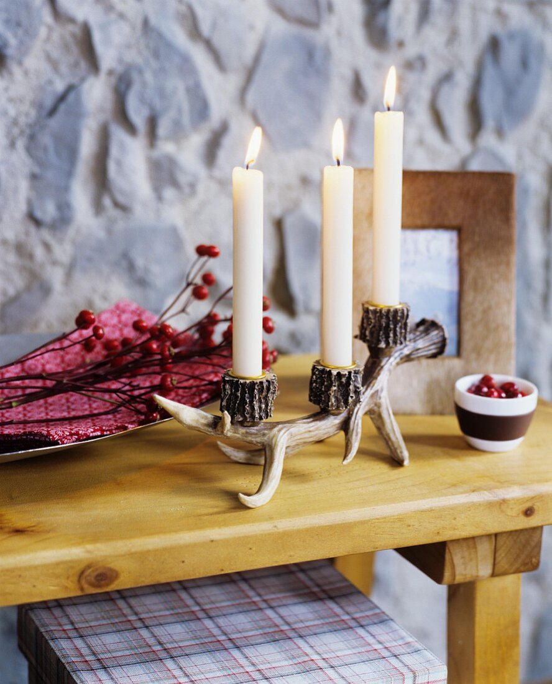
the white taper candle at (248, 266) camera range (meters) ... 0.890
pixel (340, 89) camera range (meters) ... 1.343
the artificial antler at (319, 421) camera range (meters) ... 0.962
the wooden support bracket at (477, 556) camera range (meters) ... 0.978
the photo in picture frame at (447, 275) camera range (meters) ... 1.131
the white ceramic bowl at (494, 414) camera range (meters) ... 1.010
